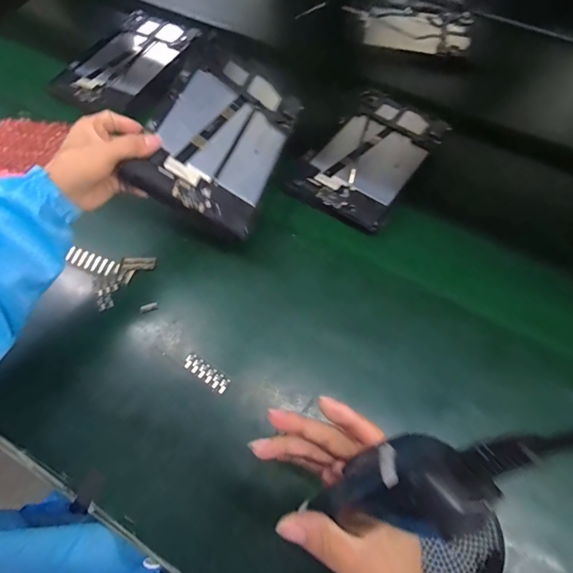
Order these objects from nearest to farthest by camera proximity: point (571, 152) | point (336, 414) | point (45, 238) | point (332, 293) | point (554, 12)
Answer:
point (336, 414), point (45, 238), point (332, 293), point (571, 152), point (554, 12)

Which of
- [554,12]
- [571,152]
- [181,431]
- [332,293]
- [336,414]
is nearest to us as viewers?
[336,414]

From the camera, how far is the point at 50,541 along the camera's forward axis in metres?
0.302

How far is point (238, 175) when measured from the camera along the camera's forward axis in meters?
0.432

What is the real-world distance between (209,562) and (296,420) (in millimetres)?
218

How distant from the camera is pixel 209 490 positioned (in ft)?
1.213

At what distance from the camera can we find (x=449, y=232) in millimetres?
457

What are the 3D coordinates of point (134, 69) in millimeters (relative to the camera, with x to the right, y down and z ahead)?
(-255, -366, 605)

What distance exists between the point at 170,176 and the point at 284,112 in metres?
0.198

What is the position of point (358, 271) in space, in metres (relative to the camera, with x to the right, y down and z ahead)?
(0.097, -0.020, 0.480)

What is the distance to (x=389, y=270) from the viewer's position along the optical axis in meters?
0.467

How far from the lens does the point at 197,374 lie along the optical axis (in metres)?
0.418

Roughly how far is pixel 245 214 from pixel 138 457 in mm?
289

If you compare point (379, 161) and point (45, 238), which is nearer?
point (45, 238)

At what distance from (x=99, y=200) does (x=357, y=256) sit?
1.033 feet

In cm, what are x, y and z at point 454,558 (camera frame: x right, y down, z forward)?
(15.7, 25.4, 33.7)

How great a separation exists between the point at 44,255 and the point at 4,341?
0.285 ft

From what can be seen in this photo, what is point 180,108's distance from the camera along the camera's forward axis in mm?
414

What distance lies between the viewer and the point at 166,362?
42.4 centimetres

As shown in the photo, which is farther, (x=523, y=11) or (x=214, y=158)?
(x=523, y=11)

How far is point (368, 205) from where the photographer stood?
1.588 ft

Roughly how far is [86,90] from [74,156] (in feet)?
1.066

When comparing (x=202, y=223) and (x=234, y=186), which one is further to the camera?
(x=202, y=223)
